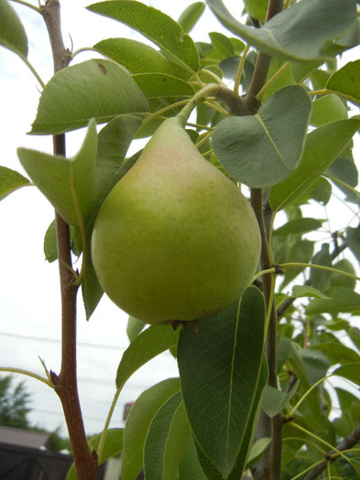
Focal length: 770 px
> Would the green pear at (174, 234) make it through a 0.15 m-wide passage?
yes
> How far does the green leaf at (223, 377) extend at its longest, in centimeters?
approximately 7.8 cm
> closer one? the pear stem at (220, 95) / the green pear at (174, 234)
the green pear
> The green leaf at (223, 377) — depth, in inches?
approximately 12.7 in
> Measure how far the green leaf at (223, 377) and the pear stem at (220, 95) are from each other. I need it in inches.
approximately 5.1 in
